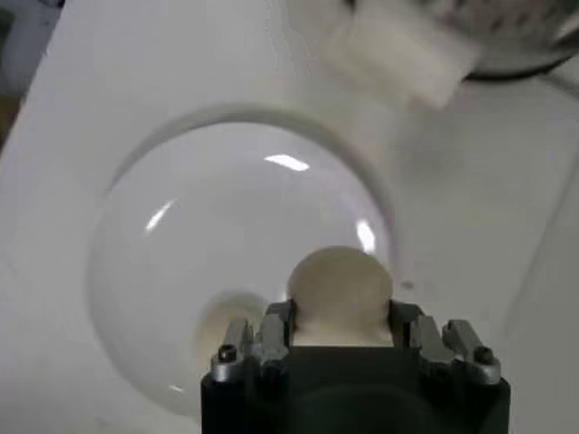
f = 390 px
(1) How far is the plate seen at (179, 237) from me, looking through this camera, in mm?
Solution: 420 mm
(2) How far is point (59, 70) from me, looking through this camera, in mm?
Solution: 398 mm
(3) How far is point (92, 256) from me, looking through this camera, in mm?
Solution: 396 mm
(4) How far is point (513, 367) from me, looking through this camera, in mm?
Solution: 490 mm
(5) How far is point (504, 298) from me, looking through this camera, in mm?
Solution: 482 mm
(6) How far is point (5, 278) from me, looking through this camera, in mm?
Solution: 410 mm
